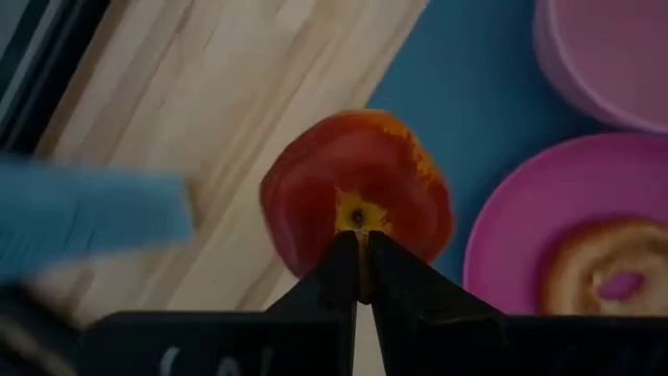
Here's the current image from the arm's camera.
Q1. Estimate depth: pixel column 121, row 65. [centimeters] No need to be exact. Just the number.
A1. 29

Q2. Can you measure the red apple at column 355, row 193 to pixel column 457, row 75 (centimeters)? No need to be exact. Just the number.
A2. 19

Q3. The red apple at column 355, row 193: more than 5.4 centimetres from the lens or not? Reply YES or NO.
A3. YES

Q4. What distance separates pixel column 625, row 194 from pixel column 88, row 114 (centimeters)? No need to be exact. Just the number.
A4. 43

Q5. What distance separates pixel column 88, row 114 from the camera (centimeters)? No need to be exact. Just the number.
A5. 29

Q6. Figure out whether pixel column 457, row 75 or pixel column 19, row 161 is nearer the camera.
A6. pixel column 457, row 75

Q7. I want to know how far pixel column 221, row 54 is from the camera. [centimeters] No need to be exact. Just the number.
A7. 28

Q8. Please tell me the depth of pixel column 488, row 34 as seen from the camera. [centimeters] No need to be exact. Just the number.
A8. 25

